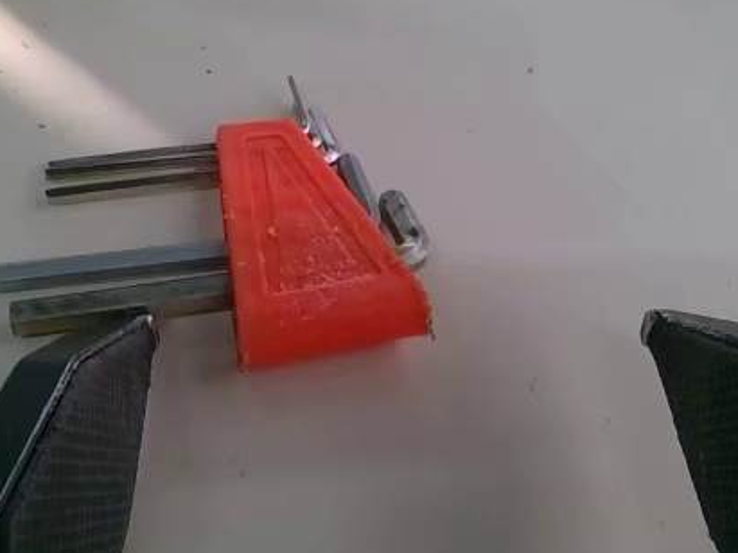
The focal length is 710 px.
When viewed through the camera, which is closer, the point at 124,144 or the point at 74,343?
the point at 74,343

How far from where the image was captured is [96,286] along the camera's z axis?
11.0 cm

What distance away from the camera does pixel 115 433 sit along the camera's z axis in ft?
0.259

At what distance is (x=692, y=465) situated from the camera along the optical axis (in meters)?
0.092

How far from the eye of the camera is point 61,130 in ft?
0.424

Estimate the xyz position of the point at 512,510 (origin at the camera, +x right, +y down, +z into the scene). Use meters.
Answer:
(0.020, 0.033, 0.101)

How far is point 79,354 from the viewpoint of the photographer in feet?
0.243

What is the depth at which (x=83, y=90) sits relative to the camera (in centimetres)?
13.6

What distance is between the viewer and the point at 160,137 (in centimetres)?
13.2

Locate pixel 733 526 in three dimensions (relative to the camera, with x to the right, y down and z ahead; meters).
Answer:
(0.041, 0.028, 0.083)

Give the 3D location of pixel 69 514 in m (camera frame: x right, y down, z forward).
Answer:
(-0.029, 0.023, 0.066)

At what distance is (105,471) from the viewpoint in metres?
0.075

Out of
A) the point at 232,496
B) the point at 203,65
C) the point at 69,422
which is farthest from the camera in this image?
the point at 203,65

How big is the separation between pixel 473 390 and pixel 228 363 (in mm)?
38

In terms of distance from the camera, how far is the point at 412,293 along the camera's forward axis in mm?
107

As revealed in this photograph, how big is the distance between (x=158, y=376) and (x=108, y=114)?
5.9cm

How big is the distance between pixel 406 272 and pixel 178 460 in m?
0.043

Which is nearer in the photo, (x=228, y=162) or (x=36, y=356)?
(x=36, y=356)

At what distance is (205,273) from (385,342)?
3.1 cm

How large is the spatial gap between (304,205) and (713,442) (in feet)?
0.217

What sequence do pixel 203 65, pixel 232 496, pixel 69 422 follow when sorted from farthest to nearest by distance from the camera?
pixel 203 65 > pixel 232 496 > pixel 69 422

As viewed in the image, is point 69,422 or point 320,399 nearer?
point 69,422

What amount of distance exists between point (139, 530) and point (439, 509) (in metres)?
0.041
